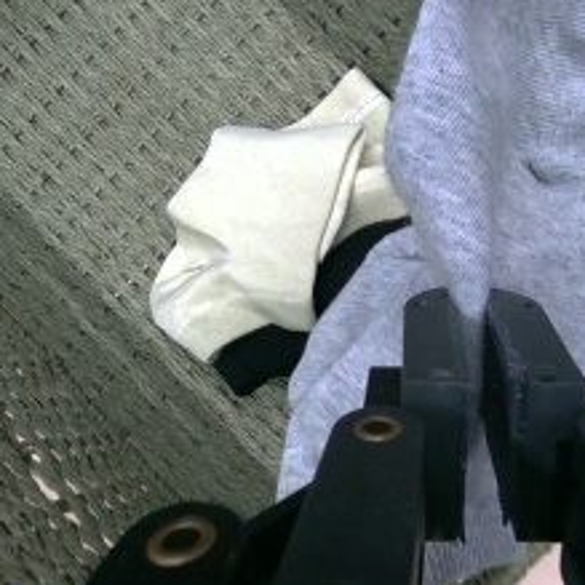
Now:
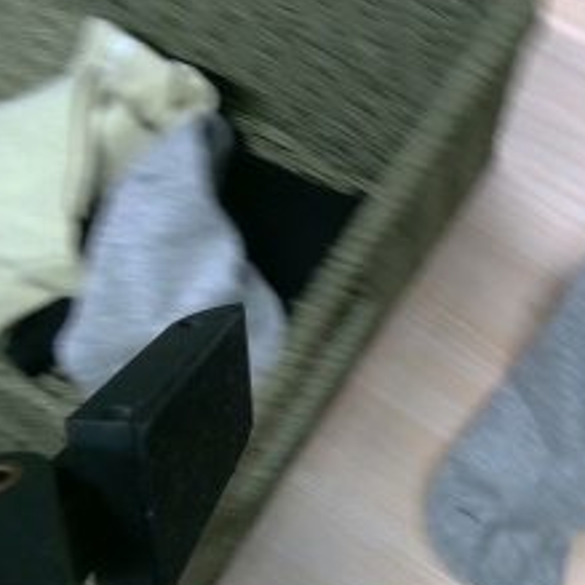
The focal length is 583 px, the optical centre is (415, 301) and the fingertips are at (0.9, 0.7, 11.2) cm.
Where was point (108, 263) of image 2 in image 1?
[353, 319]
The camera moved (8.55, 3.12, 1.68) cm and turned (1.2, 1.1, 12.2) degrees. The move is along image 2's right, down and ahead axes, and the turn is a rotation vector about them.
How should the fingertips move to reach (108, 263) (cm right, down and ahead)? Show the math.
Same point in image 1: (353, 319)
Lens distortion: small
Without the rotation = (353, 319) rotated by (-1.2, -1.1, -12.2) degrees = (348, 345)
Shift in x = 348 - 108 = 240 px
Pixels from centre = 348 - 415 = -67 px
Depth = (focal length · move right - pixels from centre · move ahead) / shift = (583 · 8.55 - (-67) · 1.68) / 240 = (4984.65 - (-112.56)) / 240 = 5097.21 / 240 = 21.2 cm
Right of the camera = (x - centre x) · depth / focal length = (108 - 415) · 21.2 / 583 = -11.2 cm
Down from the camera = (y - centre y) · depth / focal length = (263 - 301) · 21.2 / 583 = -1.4 cm
Offset = (right, down, depth) - fingertips = (-11.2, -1.4, 21.2) - (0.9, 0.7, 11.2) = (-12.1, -2.1, 10.0) cm
Would the fingertips close on that exact spot? no
